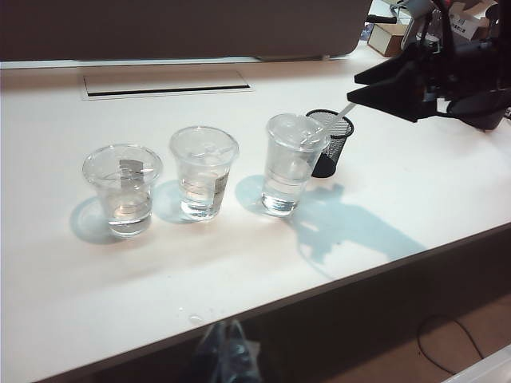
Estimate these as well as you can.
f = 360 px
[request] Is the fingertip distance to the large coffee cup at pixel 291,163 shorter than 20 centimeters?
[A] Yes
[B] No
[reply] [B] No
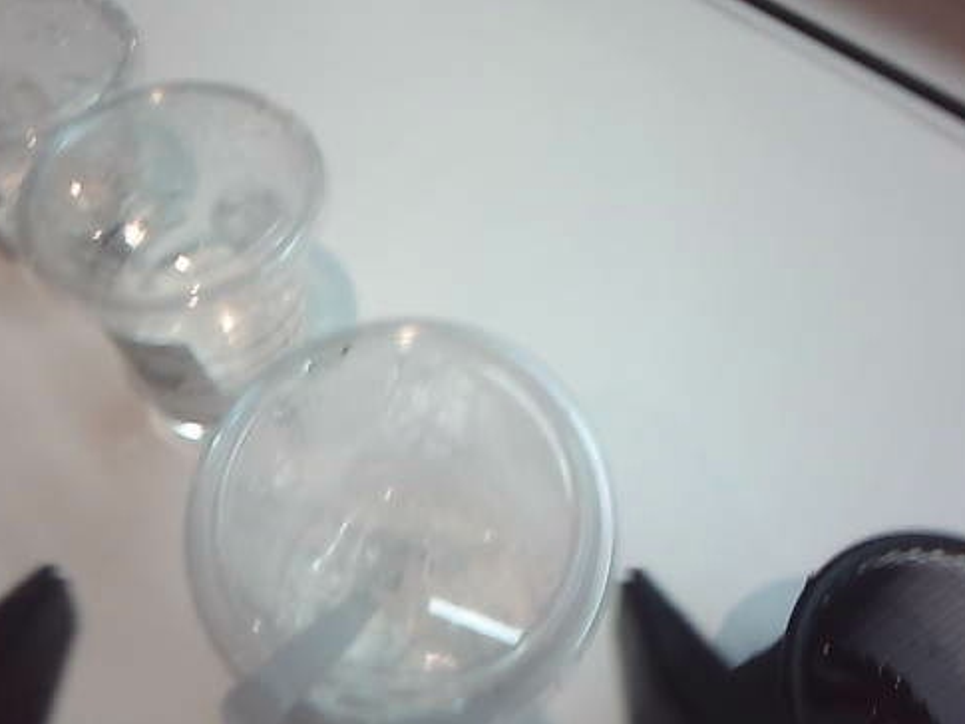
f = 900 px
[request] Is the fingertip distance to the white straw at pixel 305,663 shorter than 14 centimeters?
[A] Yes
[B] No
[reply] [A] Yes
